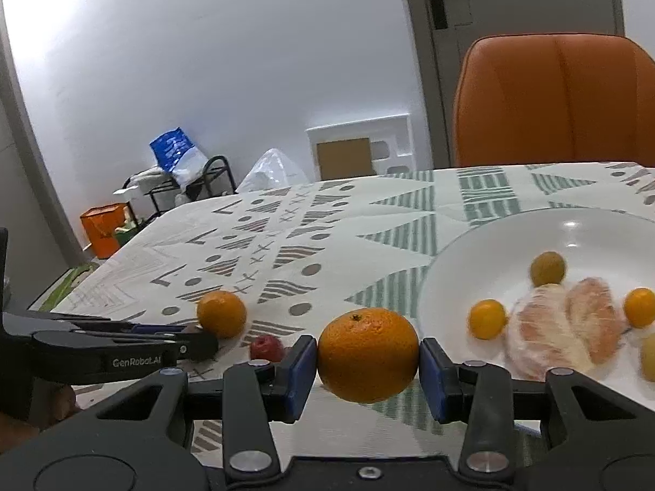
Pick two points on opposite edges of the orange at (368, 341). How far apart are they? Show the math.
True size ≈ 3.3 cm
Opposite edges: (368, 308), (368, 403)
Apparent size = 403 - 308 = 95 px
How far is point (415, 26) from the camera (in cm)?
143.8
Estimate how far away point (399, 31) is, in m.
1.46
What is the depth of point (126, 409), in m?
0.07
